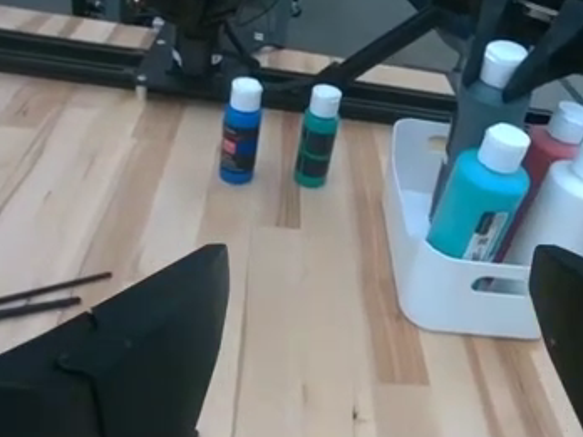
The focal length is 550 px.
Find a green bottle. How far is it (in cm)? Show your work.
Pixel: (319, 139)
Edge pixels: (310, 188), (325, 84)
Size in pixels = sqrt((325 - 310)**2 + (188 - 84)**2) = 105 px
Physical size ~ 10.5 cm
Depth = focal length * physical size / size in pixels = 550 * 10.5 / 105 = 55.0 cm
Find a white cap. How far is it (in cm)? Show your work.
Pixel: (505, 62)
Edge pixels: (483, 83), (513, 42)
Size in pixels = sqrt((513 - 483)**2 + (83 - 42)**2) = 51 px
Physical size ~ 3.3 cm
Depth = focal length * physical size / size in pixels = 550 * 3.3 / 51 = 35.6 cm
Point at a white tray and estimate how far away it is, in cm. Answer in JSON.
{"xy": [448, 295], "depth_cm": 39.2}
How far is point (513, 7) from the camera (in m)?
0.387
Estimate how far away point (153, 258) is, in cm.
42.5
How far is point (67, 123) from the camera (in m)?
0.552
